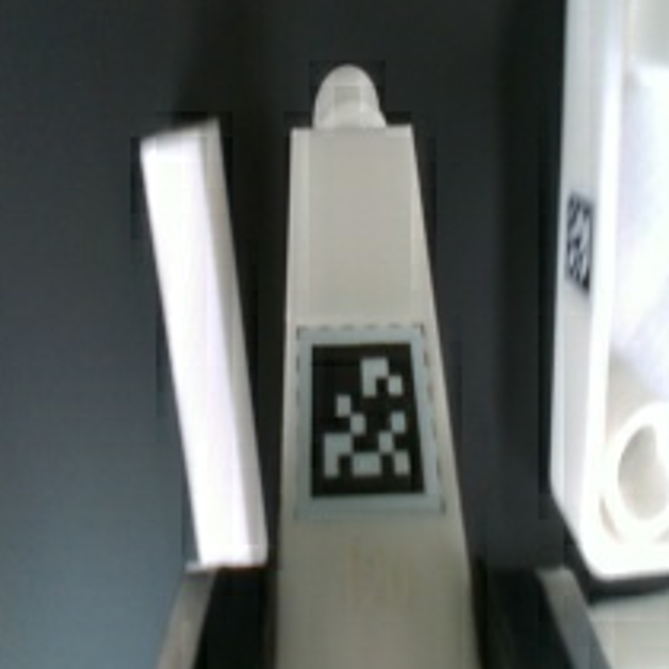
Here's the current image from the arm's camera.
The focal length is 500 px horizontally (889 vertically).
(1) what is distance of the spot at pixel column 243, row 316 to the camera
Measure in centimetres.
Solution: 21.3
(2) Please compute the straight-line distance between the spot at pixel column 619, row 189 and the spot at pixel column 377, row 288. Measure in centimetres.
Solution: 15.9
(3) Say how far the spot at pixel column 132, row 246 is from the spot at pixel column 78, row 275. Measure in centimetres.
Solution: 2.4
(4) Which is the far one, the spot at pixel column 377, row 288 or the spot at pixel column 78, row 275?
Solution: spot at pixel column 78, row 275
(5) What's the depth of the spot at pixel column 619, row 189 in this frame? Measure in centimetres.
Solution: 20.6
